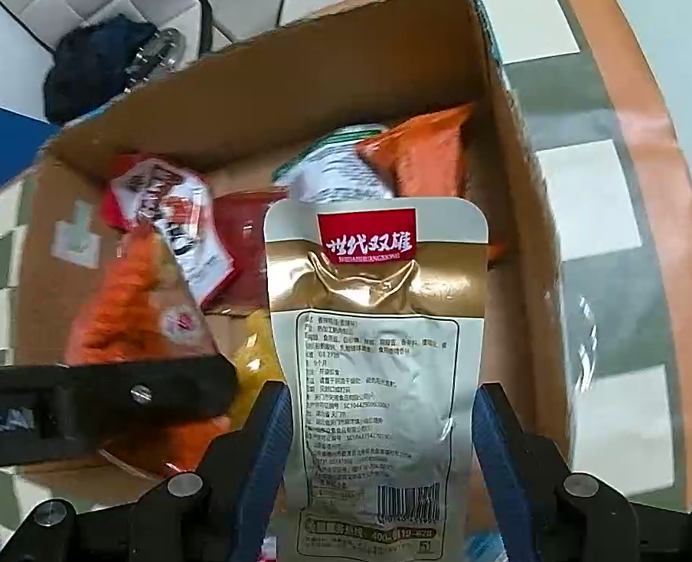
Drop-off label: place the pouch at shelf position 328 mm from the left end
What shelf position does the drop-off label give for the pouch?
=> 328 mm from the left end
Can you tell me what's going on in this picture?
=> A black gripper holds a silver and gold food pouch with Chinese writing over an open cardboard box containing other colourful packets.
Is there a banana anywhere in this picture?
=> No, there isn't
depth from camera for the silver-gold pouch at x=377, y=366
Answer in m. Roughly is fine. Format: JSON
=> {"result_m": 0.12}
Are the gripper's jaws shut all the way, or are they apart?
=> Open, apart around a pouch
